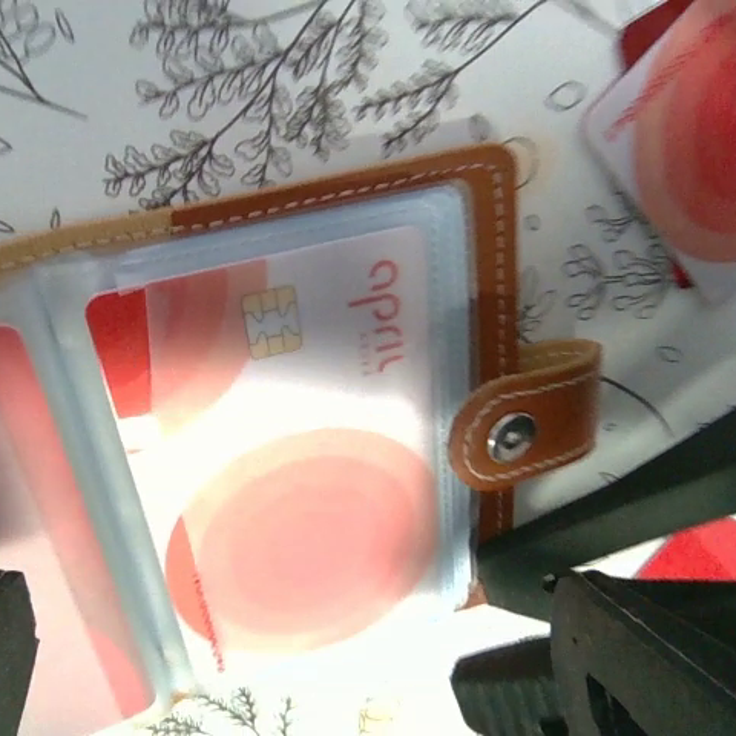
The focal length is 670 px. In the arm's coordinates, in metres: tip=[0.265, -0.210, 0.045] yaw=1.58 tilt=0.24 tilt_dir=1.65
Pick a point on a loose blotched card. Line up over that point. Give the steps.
Loose blotched card: pixel (718, 137)
Where the gripper would land: (256, 486)
Error right in the image ~ 0.089 m
Error up in the image ~ 0.058 m
Image right, in the arm's axes = (cos(yaw), sin(yaw)) = (cos(1.58), sin(1.58)) = (-0.009, 1.000)
Image up, in the arm's axes = (-sin(yaw), cos(yaw)) = (-1.000, -0.009)
Move = error right * image right + error up * image up = 0.089 * (-0.009, 1.000) + 0.058 * (-1.000, -0.009) = (-0.059, 0.088) m
Goal = tip + move = (0.265, -0.210) + (-0.059, 0.088) = (0.206, -0.122) m
Length of the move = sqrt((-0.059)**2 + 0.088**2) = 0.106 m
Lined up before moving (within 0.02 m)? 0.106 >= 0.02, so no
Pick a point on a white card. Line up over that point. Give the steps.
White card: pixel (307, 459)
Where the gripper would land: (256, 486)
Error right in the image ~ 0.010 m
Error up in the image ~ 0.004 m
Image right, in the arm's axes = (cos(yaw), sin(yaw)) = (cos(1.58), sin(1.58)) = (-0.009, 1.000)
Image up, in the arm's axes = (-sin(yaw), cos(yaw)) = (-1.000, -0.009)
Move = error right * image right + error up * image up = 0.010 * (-0.009, 1.000) + 0.004 * (-1.000, -0.009) = (-0.004, 0.010) m
Goal = tip + move = (0.265, -0.210) + (-0.004, 0.010) = (0.261, -0.200) m
Length of the move = sqrt((-0.004)**2 + 0.010**2) = 0.011 m
Lined up before moving (within 0.02 m)? 0.011 < 0.02, so yes
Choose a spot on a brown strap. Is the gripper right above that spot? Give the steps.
Brown strap: pixel (526, 416)
Where the gripper would land: (256, 486)
Error right in the image ~ 0.044 m
Error up in the image ~ 0.016 m
Image right, in the arm's axes = (cos(yaw), sin(yaw)) = (cos(1.58), sin(1.58)) = (-0.009, 1.000)
Image up, in the arm's axes = (-sin(yaw), cos(yaw)) = (-1.000, -0.009)
Move = error right * image right + error up * image up = 0.044 * (-0.009, 1.000) + 0.016 * (-1.000, -0.009) = (-0.016, 0.044) m
Goal = tip + move = (0.265, -0.210) + (-0.016, 0.044) = (0.249, -0.166) m
Length of the move = sqrt((-0.016)**2 + 0.044**2) = 0.047 m
Lined up (within 0.02 m)? 0.047 >= 0.02, so no
